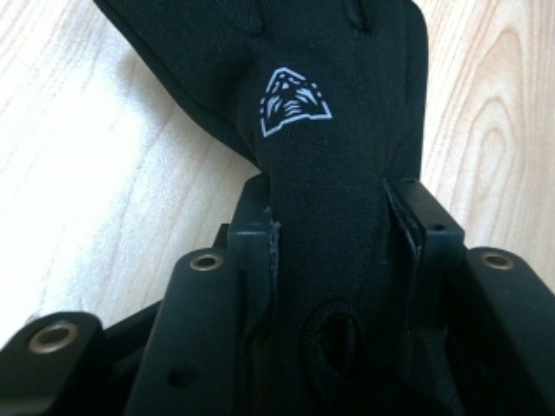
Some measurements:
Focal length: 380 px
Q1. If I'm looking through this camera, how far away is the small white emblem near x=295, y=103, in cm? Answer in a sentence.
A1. The depth of the small white emblem near x=295, y=103 is 8.8 centimeters.

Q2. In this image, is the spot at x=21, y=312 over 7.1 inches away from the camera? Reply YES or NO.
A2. NO

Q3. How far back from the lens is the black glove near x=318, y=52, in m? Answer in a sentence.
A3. The camera sees the black glove near x=318, y=52 at a depth of 0.093 meters.

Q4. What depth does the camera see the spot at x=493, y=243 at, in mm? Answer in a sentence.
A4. Seen from the camera, the spot at x=493, y=243 lies at a depth of 129 millimeters.

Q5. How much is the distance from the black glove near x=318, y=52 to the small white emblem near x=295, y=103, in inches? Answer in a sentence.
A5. The direct distance between the black glove near x=318, y=52 and the small white emblem near x=295, y=103 works out to 0.6 inches.

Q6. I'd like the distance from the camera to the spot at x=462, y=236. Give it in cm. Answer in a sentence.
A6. The camera sees the spot at x=462, y=236 at a depth of 7.5 centimeters.

